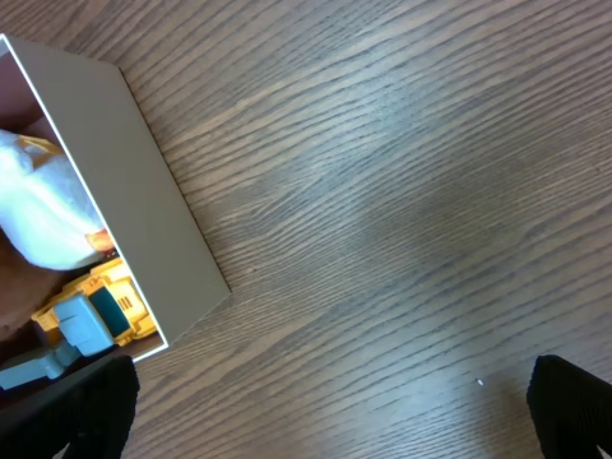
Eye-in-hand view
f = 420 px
(1) The gripper must shift which way to line up with the brown plush, left or right?
Solution: left
(2) How far do I shift left or right to line up with the white duck toy, in millimetres? No need to be exact.
Solution: 197 to the left
(3) How far is the white duck toy in front of your fingers, counting only the direction they point, in millimetres? No need to be exact. Number only.
Solution: 177
(4) By how much should the gripper move forward to bring its tips level with the brown plush, in millimetres? No need to be exact. Number only.
Solution: 161
